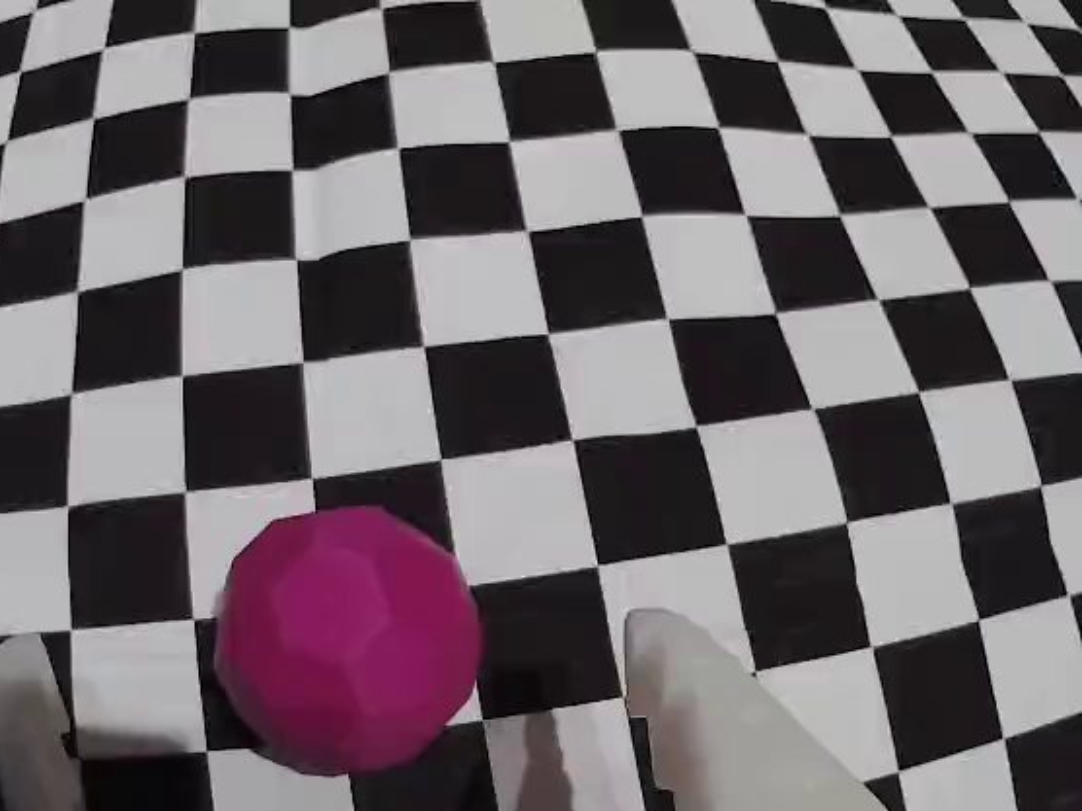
Would the pink ball survive a crop that discards the right half of the image?

yes

Moving the pink ball the greatest distance sideways to touch a side border, which border, right or left, would it touch?

right

